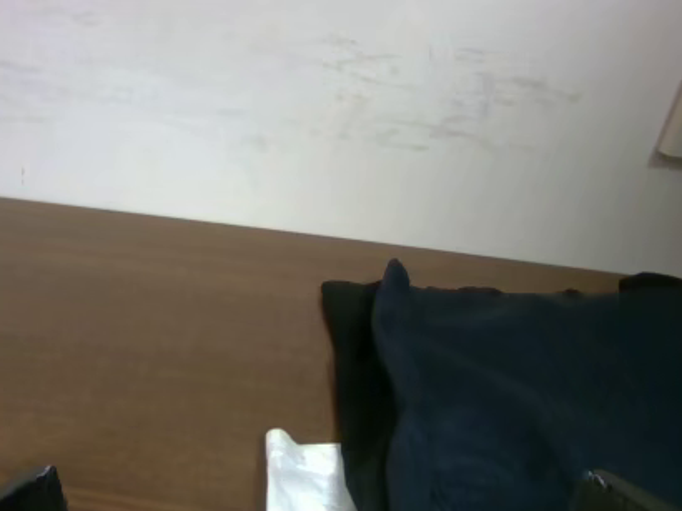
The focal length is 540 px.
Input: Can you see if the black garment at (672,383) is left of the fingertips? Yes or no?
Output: No
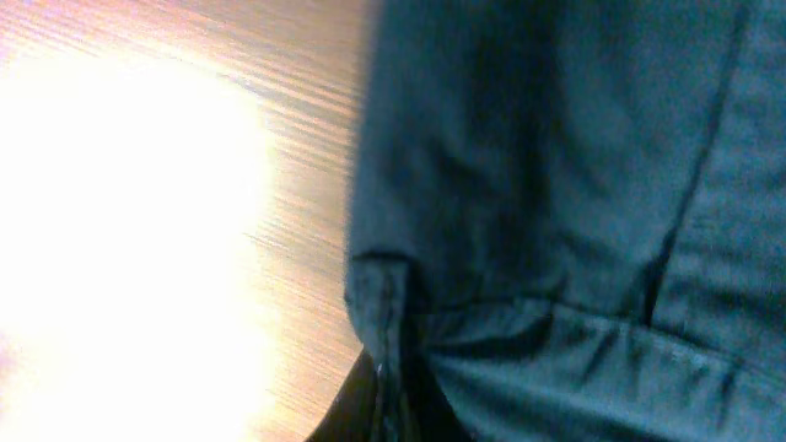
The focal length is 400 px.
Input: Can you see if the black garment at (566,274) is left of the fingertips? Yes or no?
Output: No
